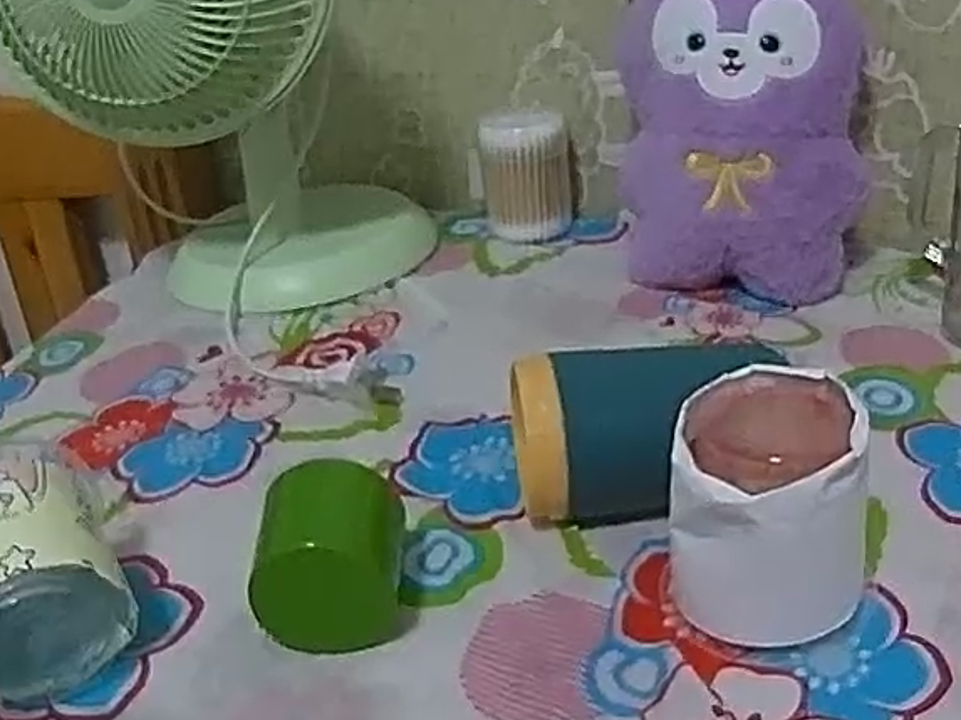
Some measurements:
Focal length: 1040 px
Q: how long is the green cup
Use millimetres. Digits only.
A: 67
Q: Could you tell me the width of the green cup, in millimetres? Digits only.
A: 48
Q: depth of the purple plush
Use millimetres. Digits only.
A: 505
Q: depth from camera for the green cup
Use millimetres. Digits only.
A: 328
